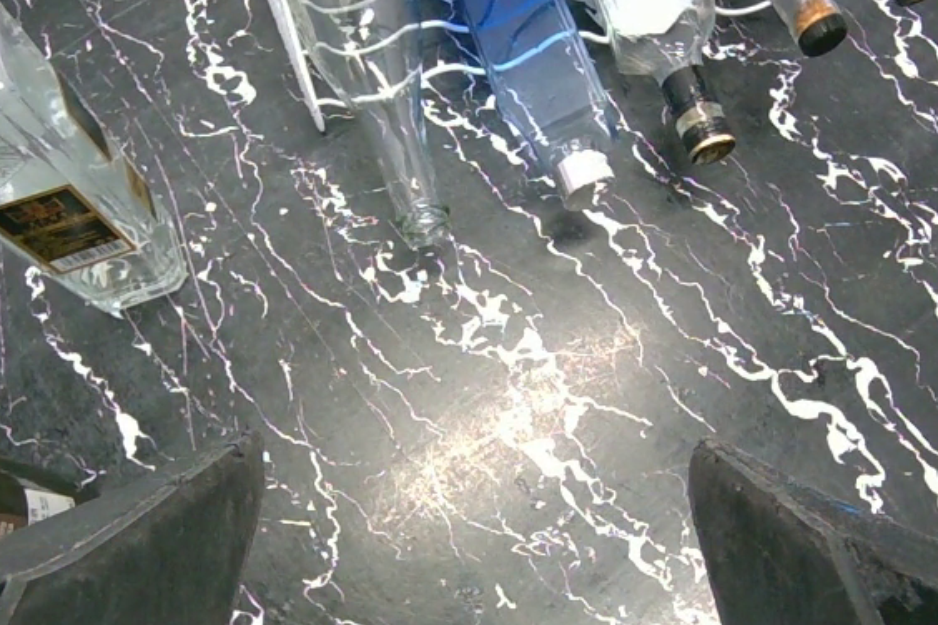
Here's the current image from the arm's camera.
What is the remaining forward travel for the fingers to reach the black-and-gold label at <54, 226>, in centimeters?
19.6 cm

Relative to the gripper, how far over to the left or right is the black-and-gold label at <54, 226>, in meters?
Left 0.210 m

